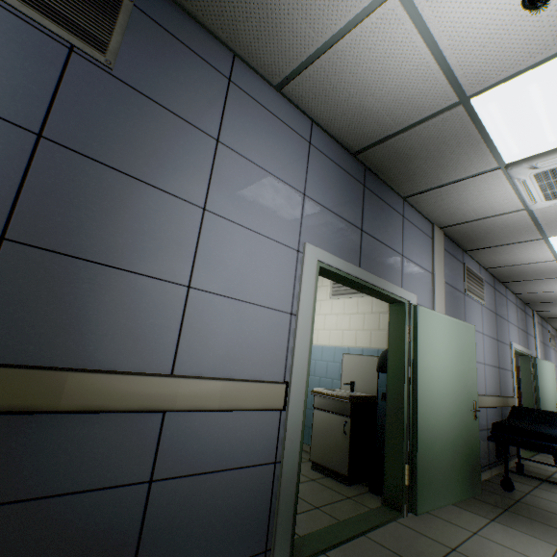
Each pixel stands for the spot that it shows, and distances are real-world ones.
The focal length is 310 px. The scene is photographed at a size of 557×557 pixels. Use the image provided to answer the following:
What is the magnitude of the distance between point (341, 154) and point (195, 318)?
2.11 m

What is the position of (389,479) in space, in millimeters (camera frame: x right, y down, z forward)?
(1106, 2012, 3069)

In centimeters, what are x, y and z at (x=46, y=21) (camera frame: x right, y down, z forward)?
(-106, -118, 142)

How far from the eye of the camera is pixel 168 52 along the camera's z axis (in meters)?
1.83

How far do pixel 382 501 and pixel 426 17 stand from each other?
396 centimetres

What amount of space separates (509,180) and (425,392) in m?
2.33

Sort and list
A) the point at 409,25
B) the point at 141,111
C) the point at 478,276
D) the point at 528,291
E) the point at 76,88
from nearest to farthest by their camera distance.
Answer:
the point at 76,88
the point at 141,111
the point at 409,25
the point at 478,276
the point at 528,291

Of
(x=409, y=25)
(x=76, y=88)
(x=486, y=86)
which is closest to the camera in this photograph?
(x=76, y=88)

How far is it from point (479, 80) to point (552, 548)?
152 inches

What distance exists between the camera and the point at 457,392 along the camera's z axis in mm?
3656

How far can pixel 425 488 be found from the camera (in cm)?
303

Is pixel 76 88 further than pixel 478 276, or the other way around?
pixel 478 276

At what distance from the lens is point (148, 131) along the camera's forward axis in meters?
1.69

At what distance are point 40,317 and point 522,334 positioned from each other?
344 inches

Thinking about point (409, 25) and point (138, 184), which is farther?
point (409, 25)

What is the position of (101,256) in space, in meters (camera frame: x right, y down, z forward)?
(-0.84, -0.11, 1.47)

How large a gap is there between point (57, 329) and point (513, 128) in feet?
11.1

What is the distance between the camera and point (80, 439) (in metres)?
1.33

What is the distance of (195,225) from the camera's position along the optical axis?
182 cm

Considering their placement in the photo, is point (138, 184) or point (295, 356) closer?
point (138, 184)

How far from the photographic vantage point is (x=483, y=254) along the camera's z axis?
16.1 feet

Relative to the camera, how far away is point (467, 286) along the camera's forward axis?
4812 mm

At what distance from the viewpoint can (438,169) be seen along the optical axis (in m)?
3.07
